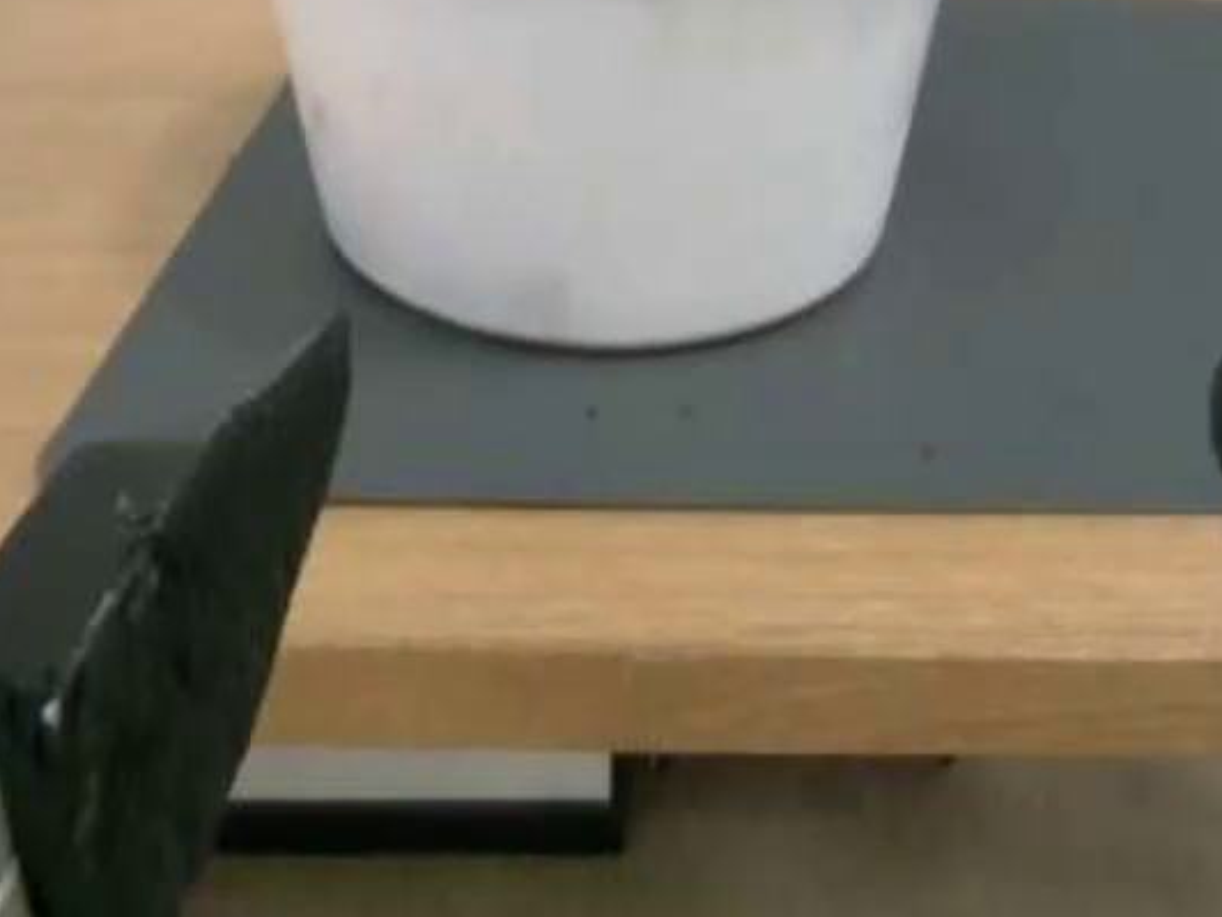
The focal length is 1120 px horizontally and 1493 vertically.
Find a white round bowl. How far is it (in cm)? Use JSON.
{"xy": [602, 14], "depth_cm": 26.5}
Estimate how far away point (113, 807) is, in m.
0.083
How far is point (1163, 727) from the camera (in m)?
0.249
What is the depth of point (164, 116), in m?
0.440
